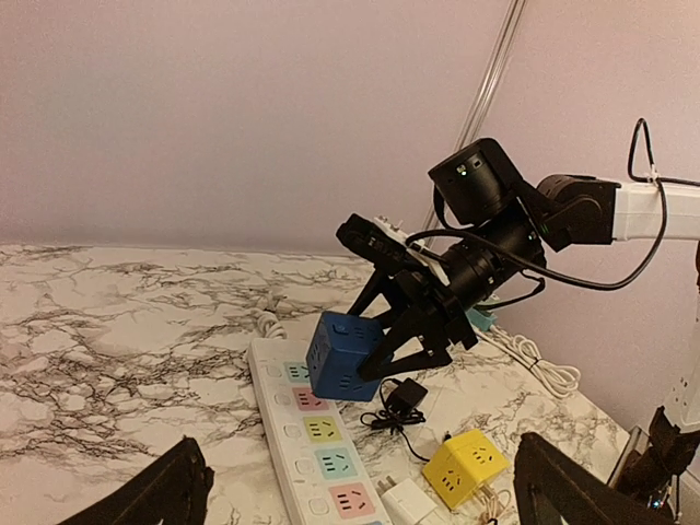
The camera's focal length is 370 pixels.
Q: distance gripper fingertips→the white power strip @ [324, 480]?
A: Approximately 23.6 cm
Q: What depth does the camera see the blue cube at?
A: Approximately 31.3 cm
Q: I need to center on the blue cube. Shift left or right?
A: Left
